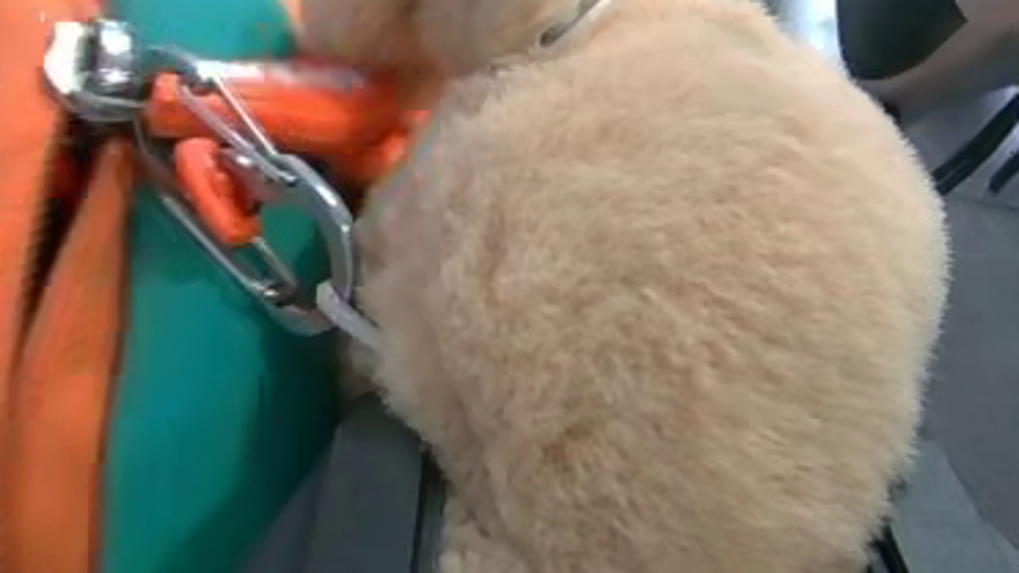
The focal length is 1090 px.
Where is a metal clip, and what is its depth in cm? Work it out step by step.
Position in the image: (103, 75)
Opposite edges: (164, 205), (254, 120)
Apparent size = sqrt((254 - 164)^2 + (205 - 120)^2) = 124 px
True size: about 1.0 cm
Distance = focal length * true size / apparent size = 1090 * 1.0 / 124 = 8.8 cm
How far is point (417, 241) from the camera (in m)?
0.09
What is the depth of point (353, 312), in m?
0.09
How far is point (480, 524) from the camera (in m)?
0.07
